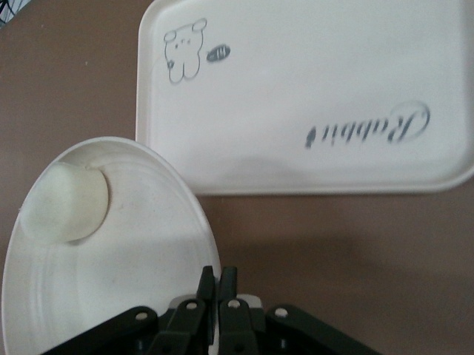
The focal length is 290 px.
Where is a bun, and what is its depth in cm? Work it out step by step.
Pixel: (65, 203)
Edges: (27, 197), (106, 214)
Span in pixels = sqrt((106 - 27)^2 + (214 - 197)^2) = 81 px
Real span: about 5.9 cm
Distance = focal length * real span / span in pixels = 290 * 5.9 / 81 = 21.1 cm
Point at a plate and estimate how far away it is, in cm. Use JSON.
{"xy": [112, 289], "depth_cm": 21.4}
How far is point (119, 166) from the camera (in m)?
0.220
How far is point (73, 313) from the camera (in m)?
0.224
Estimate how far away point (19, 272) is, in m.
0.226
